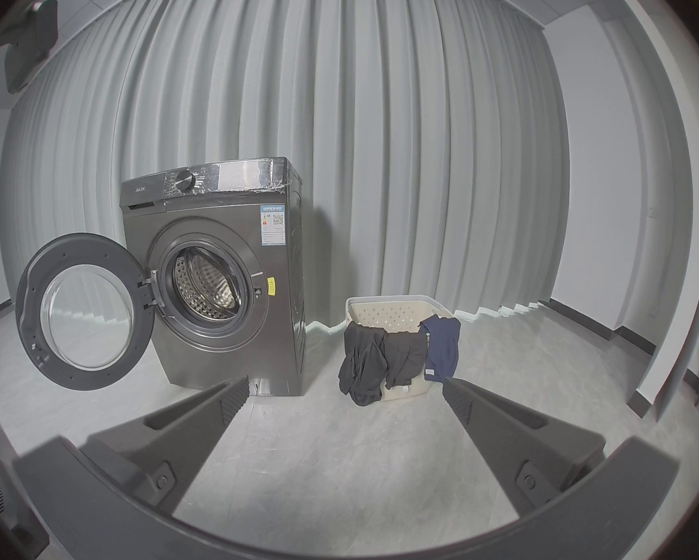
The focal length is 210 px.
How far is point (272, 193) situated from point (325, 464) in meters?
0.803

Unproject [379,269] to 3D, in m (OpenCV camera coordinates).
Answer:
(0.172, -0.063, 1.208)

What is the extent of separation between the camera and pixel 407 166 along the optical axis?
40.77 inches

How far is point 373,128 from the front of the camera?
956mm

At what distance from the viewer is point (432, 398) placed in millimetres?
768

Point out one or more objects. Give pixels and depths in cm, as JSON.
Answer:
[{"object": "laundry basket", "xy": [392, 316], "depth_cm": 91.5}, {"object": "black garment", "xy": [365, 361], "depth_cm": 60.8}, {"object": "floor", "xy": [341, 465], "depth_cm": 51.0}, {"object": "navy garment", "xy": [441, 345], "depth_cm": 62.8}]

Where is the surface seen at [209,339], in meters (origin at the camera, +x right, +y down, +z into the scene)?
(-0.485, 0.212, 0.627)

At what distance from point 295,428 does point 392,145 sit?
4.593 ft

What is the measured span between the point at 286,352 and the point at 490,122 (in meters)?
1.752

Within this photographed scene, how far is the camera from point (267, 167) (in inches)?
19.22

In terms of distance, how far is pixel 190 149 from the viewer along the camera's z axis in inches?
32.36

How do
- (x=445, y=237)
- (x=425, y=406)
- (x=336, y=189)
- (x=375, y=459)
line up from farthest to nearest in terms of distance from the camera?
(x=445, y=237)
(x=336, y=189)
(x=425, y=406)
(x=375, y=459)

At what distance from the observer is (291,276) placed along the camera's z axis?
60.8 cm

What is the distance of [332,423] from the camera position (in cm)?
65.9

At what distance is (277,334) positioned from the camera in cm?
64.5

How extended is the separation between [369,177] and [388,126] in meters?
0.316

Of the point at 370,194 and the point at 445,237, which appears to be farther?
the point at 445,237

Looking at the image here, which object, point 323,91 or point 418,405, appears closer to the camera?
point 418,405
